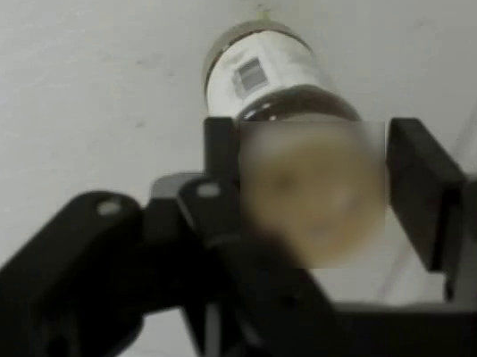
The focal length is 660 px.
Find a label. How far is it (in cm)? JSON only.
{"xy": [266, 64], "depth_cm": 19.8}
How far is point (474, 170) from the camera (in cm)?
31.2
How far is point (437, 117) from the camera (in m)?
0.301
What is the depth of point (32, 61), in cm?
28.8
